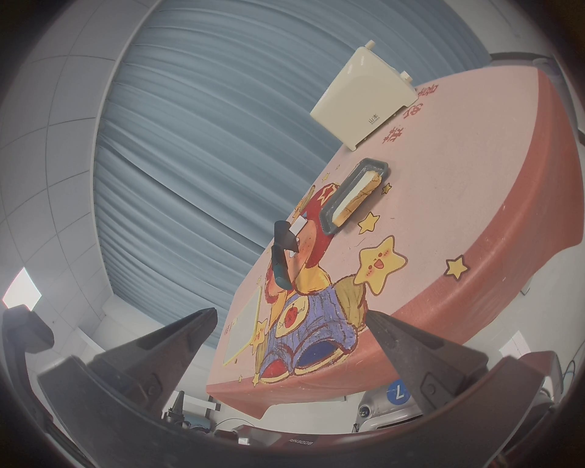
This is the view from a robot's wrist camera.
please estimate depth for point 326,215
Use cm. 33.5 cm
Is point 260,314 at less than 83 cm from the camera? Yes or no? yes
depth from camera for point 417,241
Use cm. 12.4 cm
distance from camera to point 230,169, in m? 1.031 m
